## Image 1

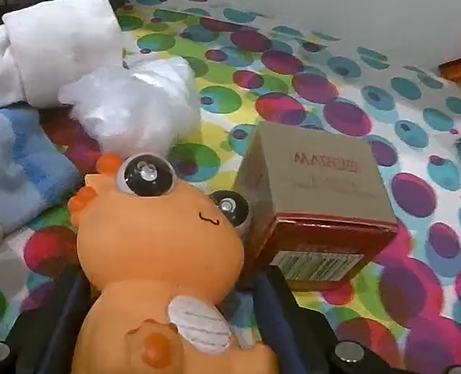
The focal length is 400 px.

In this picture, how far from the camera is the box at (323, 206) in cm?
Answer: Approximately 11.8 cm.
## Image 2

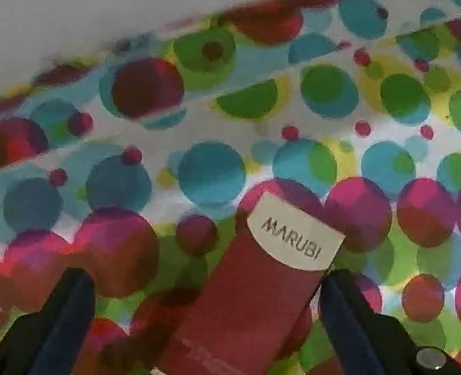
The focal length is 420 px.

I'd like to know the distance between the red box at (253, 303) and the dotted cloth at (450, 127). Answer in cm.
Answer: Close to 11.7 cm.
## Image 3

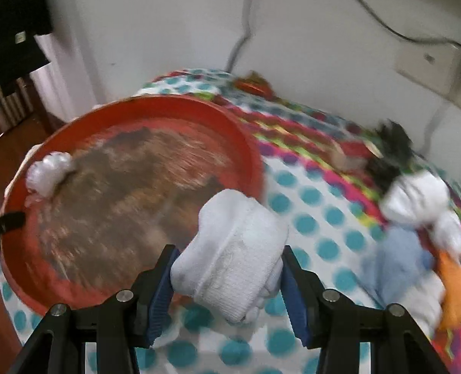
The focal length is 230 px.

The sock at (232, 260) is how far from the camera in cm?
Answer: About 9.1 cm.
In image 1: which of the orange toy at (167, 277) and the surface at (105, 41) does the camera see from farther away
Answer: The surface at (105, 41) sits farther back.
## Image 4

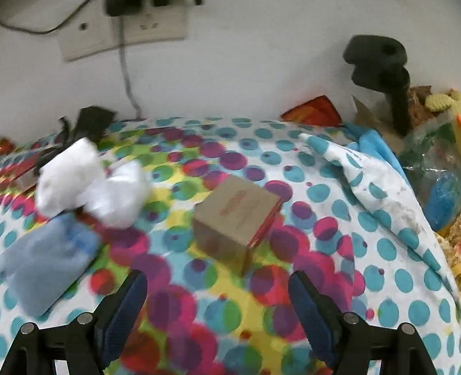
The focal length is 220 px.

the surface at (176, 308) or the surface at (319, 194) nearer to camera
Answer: The surface at (176, 308) is the nearer one.
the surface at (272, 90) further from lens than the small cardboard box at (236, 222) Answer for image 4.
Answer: Yes.
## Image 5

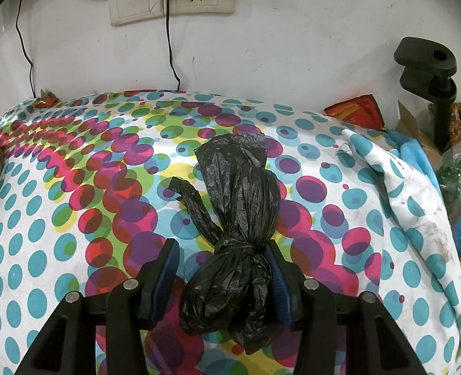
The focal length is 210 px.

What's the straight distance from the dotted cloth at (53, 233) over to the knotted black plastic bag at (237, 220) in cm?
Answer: Estimated: 15.0 cm.
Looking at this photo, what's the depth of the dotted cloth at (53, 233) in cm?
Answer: Its depth is about 11.9 cm.
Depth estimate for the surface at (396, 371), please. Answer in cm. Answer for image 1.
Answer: Close to 8.0 cm.
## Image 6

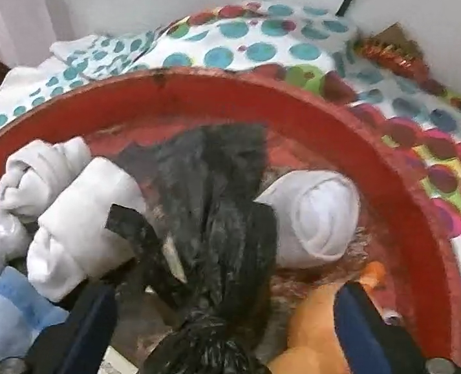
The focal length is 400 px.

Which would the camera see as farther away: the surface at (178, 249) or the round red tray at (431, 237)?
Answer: The round red tray at (431, 237) is deeper.
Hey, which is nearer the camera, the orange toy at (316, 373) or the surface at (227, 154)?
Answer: the orange toy at (316, 373)
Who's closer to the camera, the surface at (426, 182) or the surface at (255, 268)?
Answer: The surface at (255, 268) is closest.
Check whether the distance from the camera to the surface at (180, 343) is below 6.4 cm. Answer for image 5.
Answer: No.
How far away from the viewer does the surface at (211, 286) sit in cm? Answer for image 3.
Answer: Roughly 8.9 cm.
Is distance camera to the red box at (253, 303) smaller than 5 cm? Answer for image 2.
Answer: No.
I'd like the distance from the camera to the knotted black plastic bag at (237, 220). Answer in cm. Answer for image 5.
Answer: The depth is 11.1 cm.
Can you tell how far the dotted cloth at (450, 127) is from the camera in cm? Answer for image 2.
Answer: Estimated at 16.2 cm.
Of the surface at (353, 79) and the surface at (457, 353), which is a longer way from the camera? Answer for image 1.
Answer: The surface at (353, 79) is further.
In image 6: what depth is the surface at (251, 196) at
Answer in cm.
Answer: Somewhere near 16.8 cm.
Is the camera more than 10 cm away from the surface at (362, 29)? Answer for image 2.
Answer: Yes.
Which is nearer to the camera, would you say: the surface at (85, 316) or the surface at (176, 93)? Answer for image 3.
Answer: The surface at (85, 316), it seems.
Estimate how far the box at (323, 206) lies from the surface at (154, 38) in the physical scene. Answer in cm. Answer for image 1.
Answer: 18.5 cm or so.
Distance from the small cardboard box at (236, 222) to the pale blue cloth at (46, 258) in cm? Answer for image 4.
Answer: Roughly 14.1 cm.
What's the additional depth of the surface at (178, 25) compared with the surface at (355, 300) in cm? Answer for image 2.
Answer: About 6.5 cm further away.
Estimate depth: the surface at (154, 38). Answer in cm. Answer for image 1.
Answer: It's roughly 25.0 cm from the lens.
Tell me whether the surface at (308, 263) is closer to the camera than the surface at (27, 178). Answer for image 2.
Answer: Yes.
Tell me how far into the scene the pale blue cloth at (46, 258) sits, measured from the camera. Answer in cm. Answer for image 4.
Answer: 11.4 cm.
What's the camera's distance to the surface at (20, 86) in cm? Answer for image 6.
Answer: Approximately 58.9 cm.
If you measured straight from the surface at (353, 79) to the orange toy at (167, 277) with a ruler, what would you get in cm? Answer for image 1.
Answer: Best guess: 20.3 cm.
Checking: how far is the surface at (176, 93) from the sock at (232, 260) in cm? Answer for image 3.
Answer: roughly 35.0 cm
